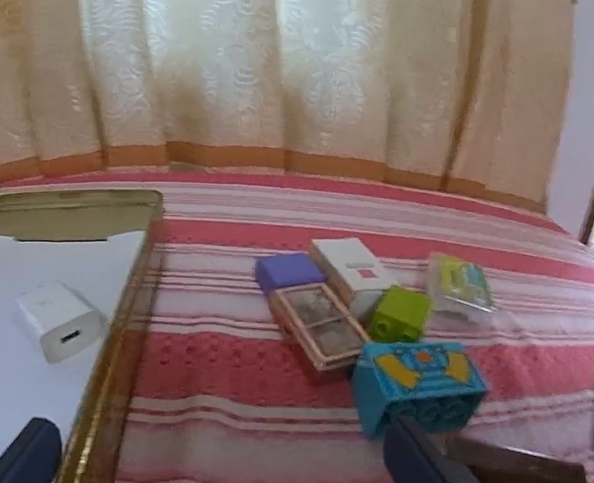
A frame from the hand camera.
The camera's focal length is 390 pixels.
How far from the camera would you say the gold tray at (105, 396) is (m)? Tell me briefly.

Roughly 0.120 meters from the viewpoint.

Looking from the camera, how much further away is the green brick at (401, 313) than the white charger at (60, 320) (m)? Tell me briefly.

The gap is 0.045 meters.

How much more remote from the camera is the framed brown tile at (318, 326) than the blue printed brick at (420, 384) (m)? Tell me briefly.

The framed brown tile at (318, 326) is 0.052 meters farther back.

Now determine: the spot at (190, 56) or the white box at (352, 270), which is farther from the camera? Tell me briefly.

I'd go with the spot at (190, 56).

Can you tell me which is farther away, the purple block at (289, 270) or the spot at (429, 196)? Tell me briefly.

That would be the spot at (429, 196).

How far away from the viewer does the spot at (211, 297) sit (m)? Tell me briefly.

That's 0.259 meters.

